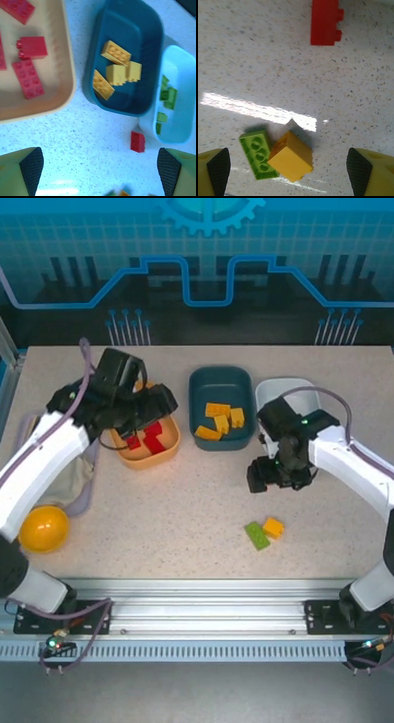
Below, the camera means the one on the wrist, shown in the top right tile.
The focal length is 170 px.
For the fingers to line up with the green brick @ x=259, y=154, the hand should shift 3 centimetres to the left.
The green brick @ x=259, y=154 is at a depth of 21 centimetres.
